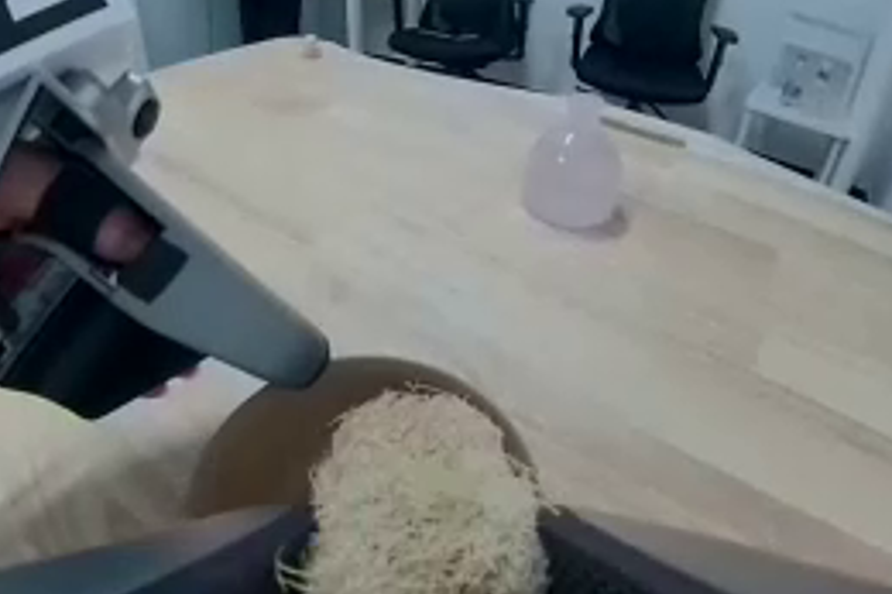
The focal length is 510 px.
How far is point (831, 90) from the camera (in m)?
1.590
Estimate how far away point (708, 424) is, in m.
0.237
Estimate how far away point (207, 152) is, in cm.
50.6
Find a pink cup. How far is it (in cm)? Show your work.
Pixel: (571, 180)
Edges: (567, 223), (581, 93)
Size in pixels = √((581 − 567)² + (223 − 93)²) = 131 px
Real size ≈ 9.7 cm
Depth = focal length × real size / size in pixels = 510 × 9.7 / 131 = 37.8 cm
